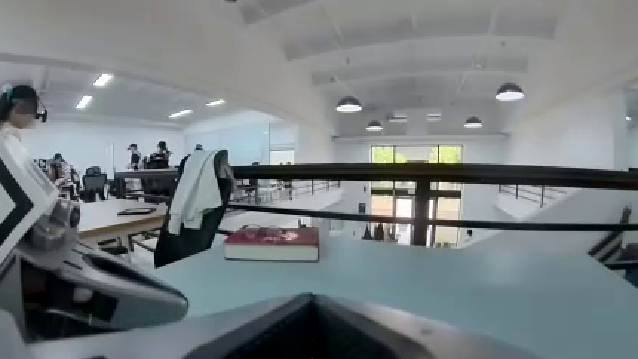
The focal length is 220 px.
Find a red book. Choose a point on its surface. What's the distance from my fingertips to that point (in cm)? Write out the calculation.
Where the fingertips would meet: at (306, 293), depth ≈ 10.7 cm
Red book: at (251, 244), depth ≈ 60.8 cm
Forward = object depth − fingertip depth = 60.8 − 10.7 = 50.1 cm
Right of the fingertips ≈ -18.6 cm
Down from the fingertips ≈ 10.5 cm
Straight-line distance = √(forward² + right² + down²) = √(50.1² + (-18.6)² + 10.5²) = 54.5 cm
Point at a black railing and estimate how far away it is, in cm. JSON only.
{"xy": [426, 178], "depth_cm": 82.9}
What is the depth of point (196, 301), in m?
0.388
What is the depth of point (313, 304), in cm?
9.9
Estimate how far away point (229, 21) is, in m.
3.140
